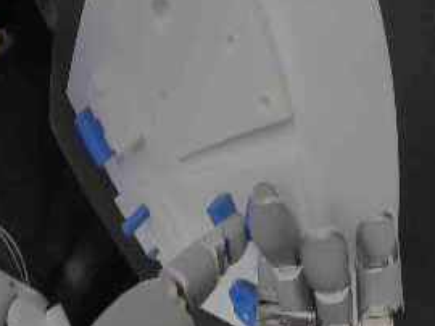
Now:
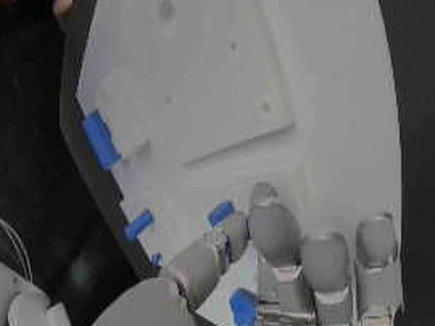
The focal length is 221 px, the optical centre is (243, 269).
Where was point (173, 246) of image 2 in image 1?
[171, 242]
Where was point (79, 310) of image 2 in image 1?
[77, 309]
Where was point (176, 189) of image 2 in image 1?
[173, 184]
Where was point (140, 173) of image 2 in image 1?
[136, 169]
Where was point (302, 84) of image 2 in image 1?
[300, 77]
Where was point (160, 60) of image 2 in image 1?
[154, 55]
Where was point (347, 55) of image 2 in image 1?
[346, 49]
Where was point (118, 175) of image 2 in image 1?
[112, 171]
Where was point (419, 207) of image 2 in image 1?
[417, 197]
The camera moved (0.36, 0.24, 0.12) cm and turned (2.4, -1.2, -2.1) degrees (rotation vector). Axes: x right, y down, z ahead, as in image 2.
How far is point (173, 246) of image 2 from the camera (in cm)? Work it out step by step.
In image 1: (171, 242)
Lens distortion: too large to triangulate
Depth ≈ 27.8 cm
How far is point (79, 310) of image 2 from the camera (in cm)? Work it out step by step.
In image 1: (77, 309)
Lens distortion: too large to triangulate
Depth ≈ 95.8 cm
